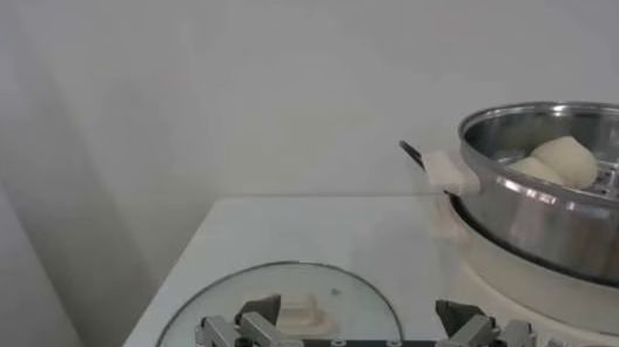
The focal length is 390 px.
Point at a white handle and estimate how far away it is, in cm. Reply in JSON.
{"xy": [450, 175], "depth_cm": 39.4}
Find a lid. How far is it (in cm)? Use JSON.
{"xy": [335, 307], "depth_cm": 49.8}
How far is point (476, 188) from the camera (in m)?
0.379
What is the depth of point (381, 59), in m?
0.632
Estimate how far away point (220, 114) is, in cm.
68.2
